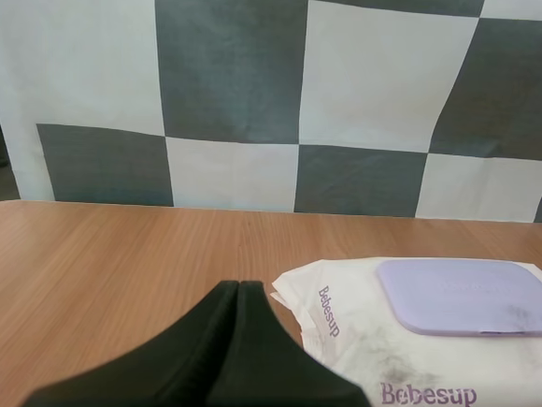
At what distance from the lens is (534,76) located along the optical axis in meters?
0.35

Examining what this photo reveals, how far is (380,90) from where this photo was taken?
15.30 inches

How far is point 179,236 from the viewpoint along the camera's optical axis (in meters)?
0.39

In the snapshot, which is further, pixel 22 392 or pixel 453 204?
pixel 453 204

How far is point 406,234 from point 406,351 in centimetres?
22.9

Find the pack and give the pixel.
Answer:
[414, 350]

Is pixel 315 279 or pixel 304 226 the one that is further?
pixel 304 226

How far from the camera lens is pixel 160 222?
41.0cm

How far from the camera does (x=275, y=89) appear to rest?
1.299ft

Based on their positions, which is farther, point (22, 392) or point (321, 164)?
point (321, 164)

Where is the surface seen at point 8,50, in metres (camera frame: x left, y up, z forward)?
(0.262, 0.153, 0.365)

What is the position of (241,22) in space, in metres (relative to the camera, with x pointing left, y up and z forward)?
(0.029, 0.179, 0.357)

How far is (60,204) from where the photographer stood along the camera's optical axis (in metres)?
0.44

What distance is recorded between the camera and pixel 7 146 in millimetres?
417

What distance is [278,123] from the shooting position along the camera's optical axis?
0.41 m

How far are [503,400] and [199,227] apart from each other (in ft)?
1.00

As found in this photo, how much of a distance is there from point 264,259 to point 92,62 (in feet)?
0.88

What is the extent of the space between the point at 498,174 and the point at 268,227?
0.29 metres
